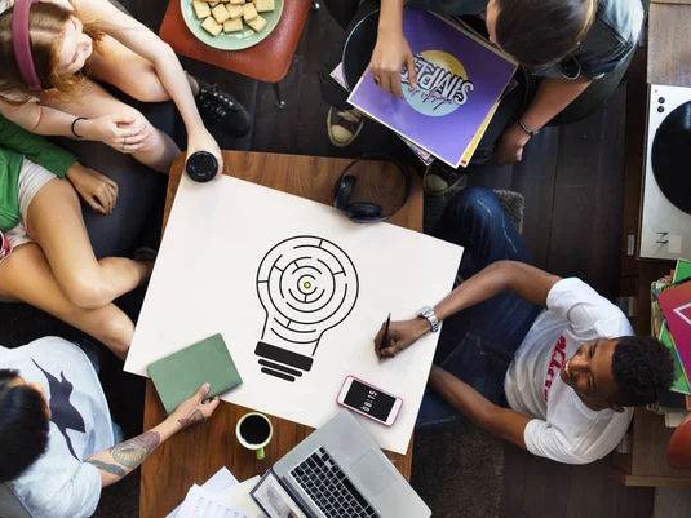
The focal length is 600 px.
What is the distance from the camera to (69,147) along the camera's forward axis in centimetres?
167

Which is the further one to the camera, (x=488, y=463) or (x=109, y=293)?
(x=488, y=463)

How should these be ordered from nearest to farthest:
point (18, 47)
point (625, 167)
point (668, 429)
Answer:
1. point (18, 47)
2. point (668, 429)
3. point (625, 167)

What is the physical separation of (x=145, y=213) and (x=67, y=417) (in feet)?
2.05

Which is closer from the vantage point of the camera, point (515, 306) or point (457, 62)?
point (457, 62)

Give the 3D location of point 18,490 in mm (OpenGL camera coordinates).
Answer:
(-695, -491, -1254)

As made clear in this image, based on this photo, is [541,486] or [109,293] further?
[541,486]

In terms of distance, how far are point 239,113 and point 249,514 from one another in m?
1.23

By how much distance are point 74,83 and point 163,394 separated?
784 millimetres

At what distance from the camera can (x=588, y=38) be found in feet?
4.08

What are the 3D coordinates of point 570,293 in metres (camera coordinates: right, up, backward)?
(0.53, -0.08, -1.43)

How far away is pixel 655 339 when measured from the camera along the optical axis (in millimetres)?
1327

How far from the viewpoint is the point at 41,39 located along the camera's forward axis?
1.31 m

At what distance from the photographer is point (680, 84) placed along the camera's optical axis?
156 centimetres

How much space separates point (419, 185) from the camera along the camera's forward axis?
1.43 m

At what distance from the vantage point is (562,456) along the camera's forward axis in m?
1.45

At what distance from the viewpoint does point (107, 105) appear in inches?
61.7

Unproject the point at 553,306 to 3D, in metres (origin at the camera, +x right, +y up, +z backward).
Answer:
(0.50, -0.12, -1.45)

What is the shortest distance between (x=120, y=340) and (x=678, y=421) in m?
1.43

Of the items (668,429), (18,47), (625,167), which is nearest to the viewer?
(18,47)

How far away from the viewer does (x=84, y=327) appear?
165 cm

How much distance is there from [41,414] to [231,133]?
1084mm

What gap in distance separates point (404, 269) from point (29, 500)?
0.98m
